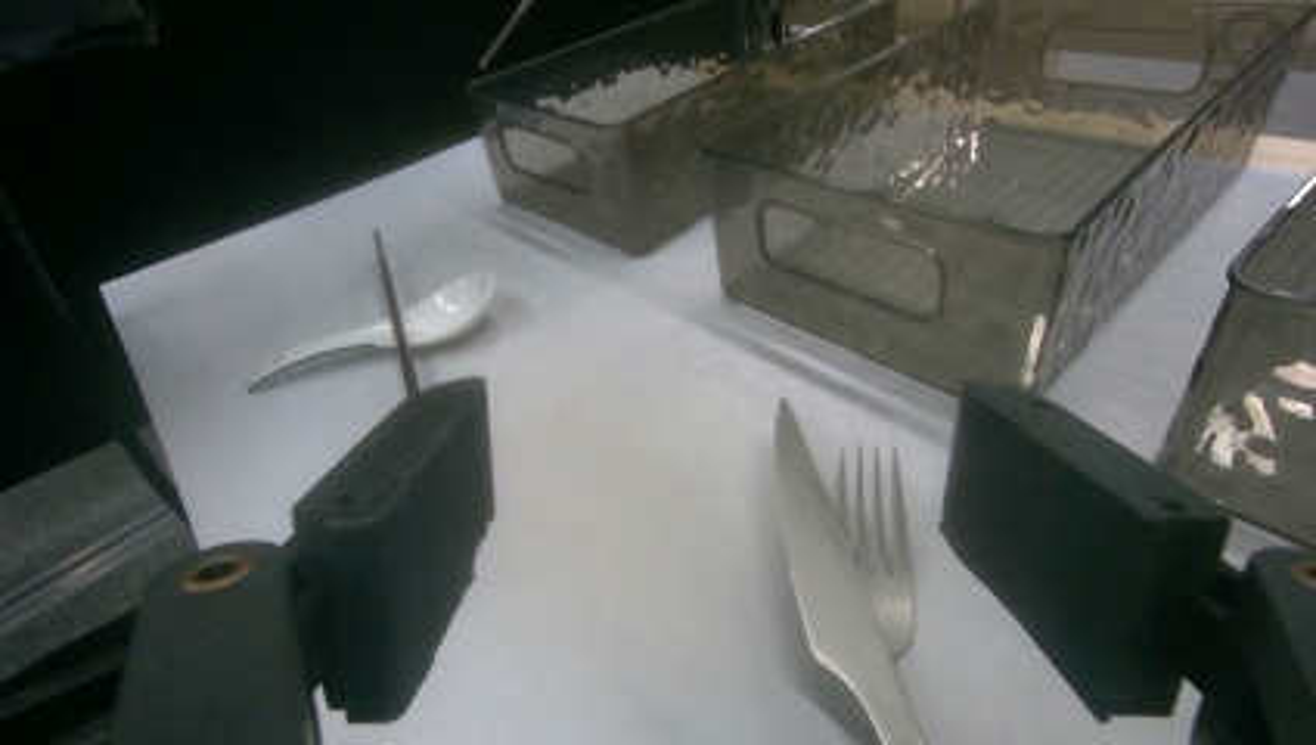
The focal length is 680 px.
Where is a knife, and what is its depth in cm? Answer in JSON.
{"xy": [848, 644], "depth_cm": 17.7}
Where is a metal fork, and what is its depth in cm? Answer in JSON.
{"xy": [879, 541], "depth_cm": 21.4}
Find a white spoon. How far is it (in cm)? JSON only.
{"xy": [445, 315], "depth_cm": 35.1}
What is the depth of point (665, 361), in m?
0.304
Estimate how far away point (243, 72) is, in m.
0.903
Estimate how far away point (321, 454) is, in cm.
29.0
